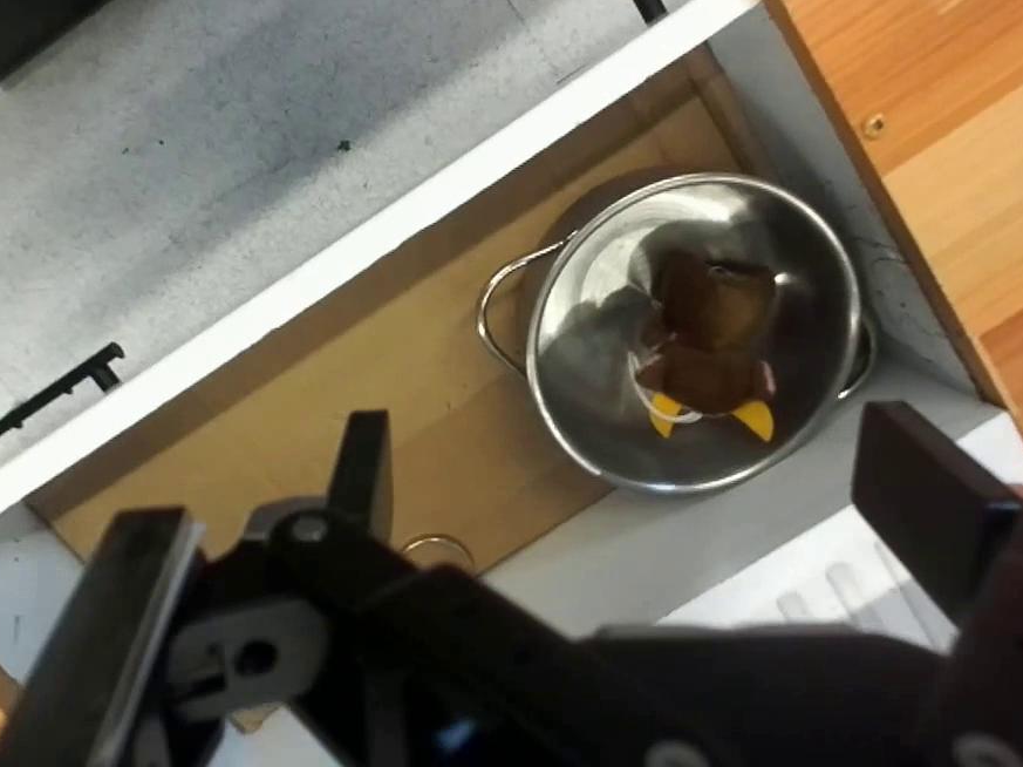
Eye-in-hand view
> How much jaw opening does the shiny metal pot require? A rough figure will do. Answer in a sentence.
For the shiny metal pot, the width is 12 cm.
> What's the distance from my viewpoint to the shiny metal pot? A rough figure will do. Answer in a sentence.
The shiny metal pot appears at a camera distance of 32 cm.
